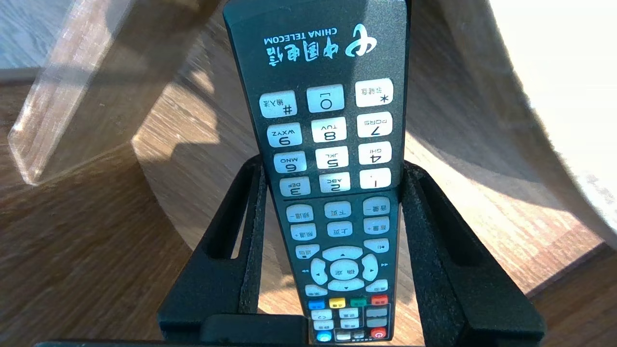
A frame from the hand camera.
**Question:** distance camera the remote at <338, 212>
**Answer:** Roughly 118 mm

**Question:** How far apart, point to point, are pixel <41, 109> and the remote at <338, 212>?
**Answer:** Roughly 105 mm

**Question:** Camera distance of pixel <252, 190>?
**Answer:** Roughly 101 mm

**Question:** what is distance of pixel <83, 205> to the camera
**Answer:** Roughly 134 mm

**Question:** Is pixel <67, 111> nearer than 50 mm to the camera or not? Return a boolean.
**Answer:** False

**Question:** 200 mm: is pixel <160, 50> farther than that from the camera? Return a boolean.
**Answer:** False

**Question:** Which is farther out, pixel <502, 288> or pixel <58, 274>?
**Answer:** Pixel <58, 274>

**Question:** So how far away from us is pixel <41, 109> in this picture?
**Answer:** Roughly 101 mm

